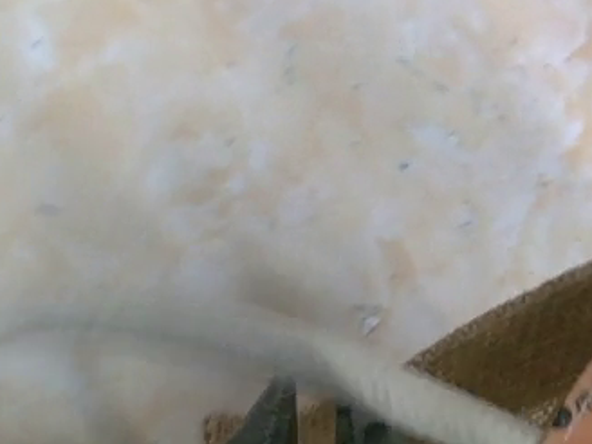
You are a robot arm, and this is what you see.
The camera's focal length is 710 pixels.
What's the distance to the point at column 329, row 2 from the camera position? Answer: 11.1 inches
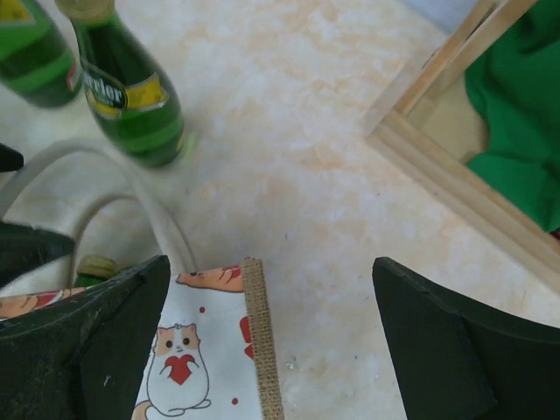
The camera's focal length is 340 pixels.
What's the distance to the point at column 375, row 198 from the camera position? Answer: 14.3 inches
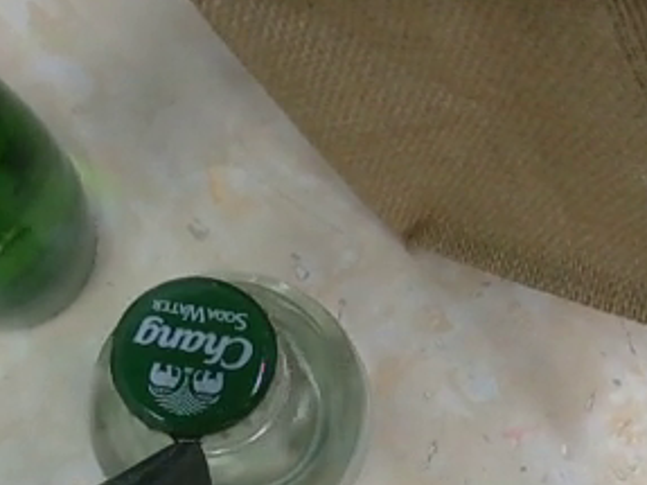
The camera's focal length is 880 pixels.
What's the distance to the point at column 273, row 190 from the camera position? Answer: 13.1 inches
